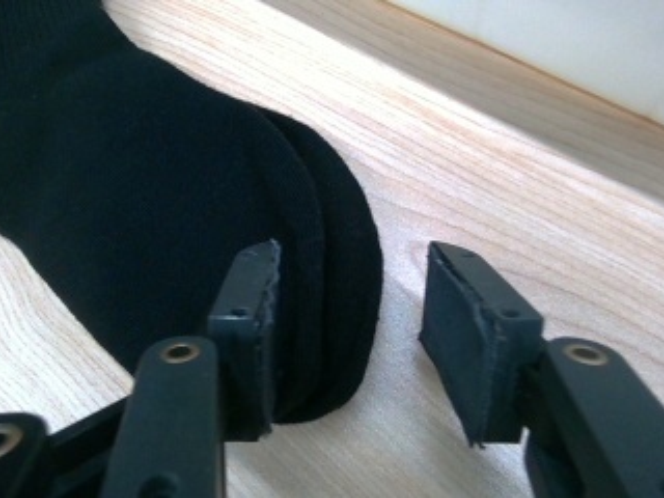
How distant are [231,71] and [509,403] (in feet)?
0.48

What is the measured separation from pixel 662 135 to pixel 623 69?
0.085ft

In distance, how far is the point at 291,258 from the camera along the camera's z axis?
0.11m

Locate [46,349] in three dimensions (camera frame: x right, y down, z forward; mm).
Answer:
(-83, 29, 126)

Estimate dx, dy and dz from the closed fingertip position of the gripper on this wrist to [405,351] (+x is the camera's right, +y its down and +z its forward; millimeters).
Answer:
(14, 18, 2)

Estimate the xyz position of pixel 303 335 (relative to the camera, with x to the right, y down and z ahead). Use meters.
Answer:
(-0.006, 0.018, 0.096)

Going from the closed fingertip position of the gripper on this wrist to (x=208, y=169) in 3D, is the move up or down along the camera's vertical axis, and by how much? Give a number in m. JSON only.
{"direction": "up", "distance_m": 0.032}

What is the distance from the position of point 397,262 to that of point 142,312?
0.07 m

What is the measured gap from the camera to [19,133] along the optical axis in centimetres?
15.5

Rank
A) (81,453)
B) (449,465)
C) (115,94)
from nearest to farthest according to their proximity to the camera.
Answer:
(81,453)
(449,465)
(115,94)

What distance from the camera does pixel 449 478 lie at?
10.5 cm

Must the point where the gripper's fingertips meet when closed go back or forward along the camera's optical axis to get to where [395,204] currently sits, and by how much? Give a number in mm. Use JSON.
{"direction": "forward", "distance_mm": 24}

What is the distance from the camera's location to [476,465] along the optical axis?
0.348ft

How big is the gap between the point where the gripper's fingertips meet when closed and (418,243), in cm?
2.9

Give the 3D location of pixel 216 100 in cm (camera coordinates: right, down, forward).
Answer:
(-3.7, -4.8, 14.3)

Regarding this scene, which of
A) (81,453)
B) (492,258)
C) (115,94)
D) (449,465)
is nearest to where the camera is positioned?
(81,453)

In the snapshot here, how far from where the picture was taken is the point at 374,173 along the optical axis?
0.464ft

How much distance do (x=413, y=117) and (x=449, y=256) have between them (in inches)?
2.87

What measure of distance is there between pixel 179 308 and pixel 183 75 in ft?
0.30

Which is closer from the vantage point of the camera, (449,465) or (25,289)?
(449,465)

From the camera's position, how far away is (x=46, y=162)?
0.476 feet

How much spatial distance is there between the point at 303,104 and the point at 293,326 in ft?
0.29

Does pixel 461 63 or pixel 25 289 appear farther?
pixel 461 63

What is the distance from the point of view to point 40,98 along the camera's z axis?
0.16 metres

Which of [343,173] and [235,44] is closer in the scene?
[343,173]

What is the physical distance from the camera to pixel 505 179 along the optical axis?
0.447 ft

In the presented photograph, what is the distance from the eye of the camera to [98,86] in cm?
15.9
